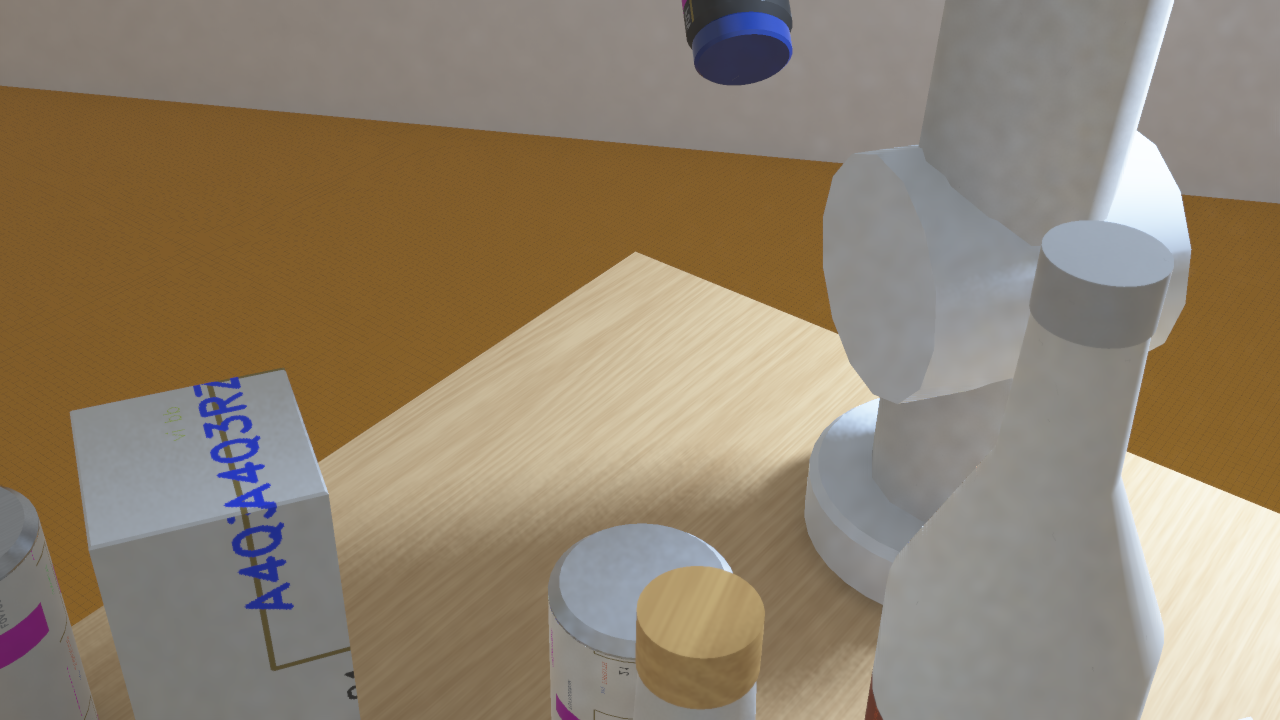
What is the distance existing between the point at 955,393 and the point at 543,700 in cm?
21.9

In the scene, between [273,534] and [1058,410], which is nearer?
[1058,410]

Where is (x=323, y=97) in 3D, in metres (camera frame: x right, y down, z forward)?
(-0.591, -0.490, 2.689)

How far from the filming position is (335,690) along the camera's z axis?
463mm

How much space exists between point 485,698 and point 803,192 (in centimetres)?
196.5

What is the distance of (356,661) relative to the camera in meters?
0.629

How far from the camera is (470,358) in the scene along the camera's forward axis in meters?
2.074

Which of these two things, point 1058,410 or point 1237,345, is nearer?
point 1058,410

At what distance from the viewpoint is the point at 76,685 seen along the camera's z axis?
557 mm

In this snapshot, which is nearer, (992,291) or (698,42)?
(992,291)

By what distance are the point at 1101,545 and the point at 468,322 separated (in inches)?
71.93

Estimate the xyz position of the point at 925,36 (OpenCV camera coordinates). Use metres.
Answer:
(0.482, -0.546, 2.430)

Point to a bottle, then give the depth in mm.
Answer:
(1041, 518), 362 mm

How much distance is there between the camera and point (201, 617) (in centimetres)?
42.6

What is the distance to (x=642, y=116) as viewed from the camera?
8.537 ft

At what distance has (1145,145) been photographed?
592mm

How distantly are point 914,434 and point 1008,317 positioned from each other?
9.1 centimetres

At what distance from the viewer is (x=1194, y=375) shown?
6.795ft
